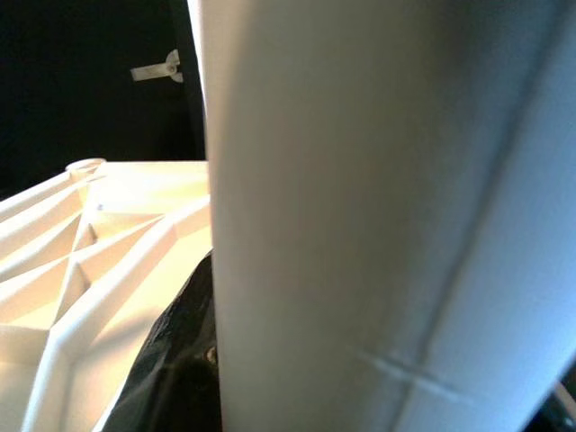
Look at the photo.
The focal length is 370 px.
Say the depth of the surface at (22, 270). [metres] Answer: Close to 0.279 metres.
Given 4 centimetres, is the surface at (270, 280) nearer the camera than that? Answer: No
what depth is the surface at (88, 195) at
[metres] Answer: I'd estimate 0.412 metres.
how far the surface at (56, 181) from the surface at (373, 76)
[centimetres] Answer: Approximately 51.5 centimetres.
